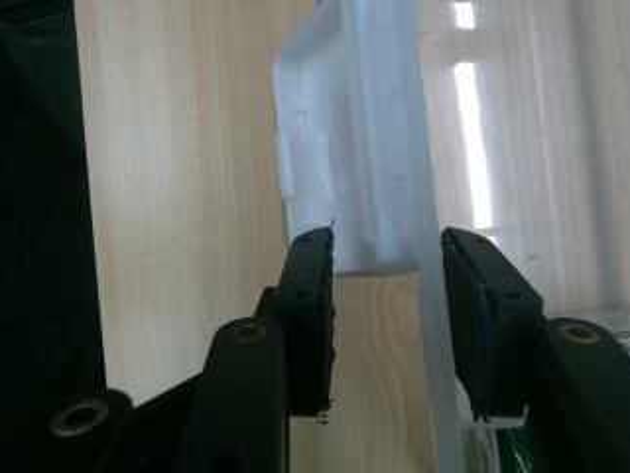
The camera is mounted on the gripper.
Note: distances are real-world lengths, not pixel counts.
The distance from pixel (396, 339) to pixel (392, 369) is 1.2 centimeters.
In this photo, of pixel (564, 385) and pixel (392, 369), the one closer to the camera is pixel (564, 385).
In camera coordinates, pixel (73, 359) has a depth of 22.4 centimeters.
The picture puts pixel (571, 107) at a depth of 16.4 centimeters.
The estimated depth of pixel (396, 339) from the camera is 17.2 centimeters.
Of pixel (609, 115) and pixel (465, 290), the more distant from the viewpoint is pixel (609, 115).
